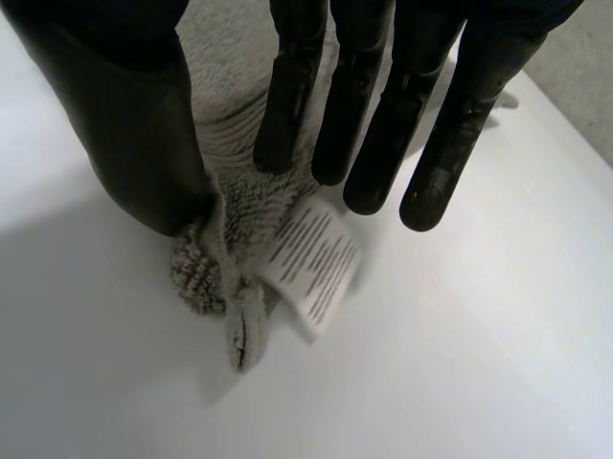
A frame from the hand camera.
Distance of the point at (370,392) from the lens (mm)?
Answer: Depth: 144 mm.
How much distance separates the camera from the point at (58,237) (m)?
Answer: 0.118 m or so.
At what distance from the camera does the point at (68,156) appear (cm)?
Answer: Estimated at 13.1 cm.
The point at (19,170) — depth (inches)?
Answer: It's 4.8 in away.
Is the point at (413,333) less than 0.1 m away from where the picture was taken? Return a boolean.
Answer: False
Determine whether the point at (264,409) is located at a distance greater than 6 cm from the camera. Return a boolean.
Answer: True
